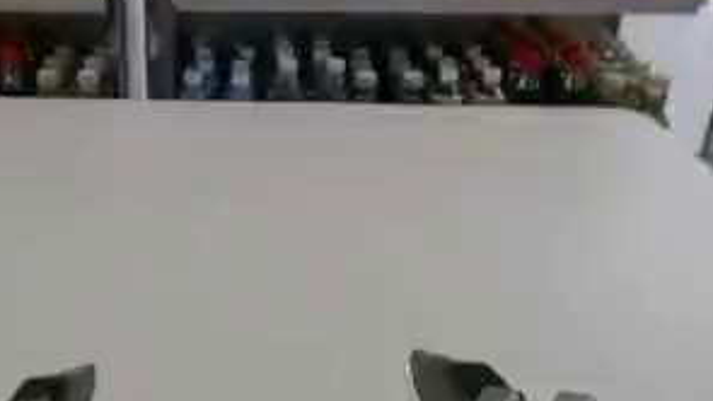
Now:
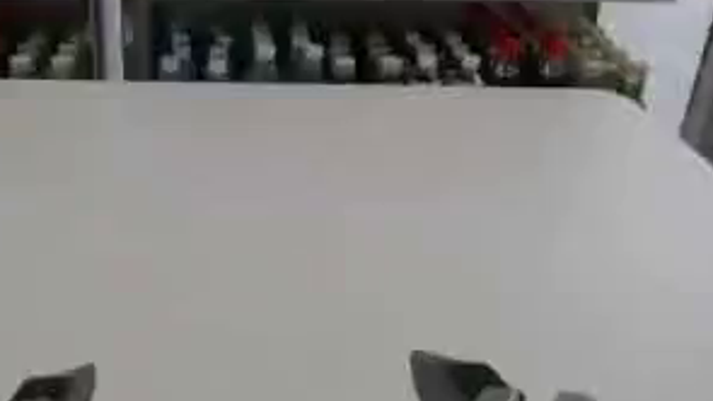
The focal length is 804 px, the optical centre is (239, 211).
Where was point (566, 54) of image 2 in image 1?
[588, 67]
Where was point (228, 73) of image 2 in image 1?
[250, 87]
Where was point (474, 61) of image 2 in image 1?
[495, 74]
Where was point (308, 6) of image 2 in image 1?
[329, 20]
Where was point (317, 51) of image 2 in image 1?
[338, 65]
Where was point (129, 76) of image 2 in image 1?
[152, 90]
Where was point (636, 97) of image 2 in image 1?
[657, 112]
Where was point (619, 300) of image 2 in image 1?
[636, 317]
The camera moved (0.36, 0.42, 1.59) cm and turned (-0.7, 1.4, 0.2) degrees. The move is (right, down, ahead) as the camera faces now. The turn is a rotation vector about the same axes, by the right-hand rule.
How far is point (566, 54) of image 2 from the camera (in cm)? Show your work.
Same point in image 1: (588, 67)
Lens distortion: small
With the camera's turn undone = (588, 67) rotated by (0.7, -1.4, -0.2) degrees = (565, 57)
Shift in y = 57 - 54 = 3 px, too small to triangulate
Estimated depth ≈ 140.4 cm
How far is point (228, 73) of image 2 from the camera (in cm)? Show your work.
Same point in image 1: (250, 87)
Lens distortion: small
With the camera's turn undone = (250, 87) rotated by (0.7, -1.4, -0.2) degrees = (230, 77)
Shift in y = 77 - 73 = 4 px, too small to triangulate
Estimated depth ≈ 139.7 cm
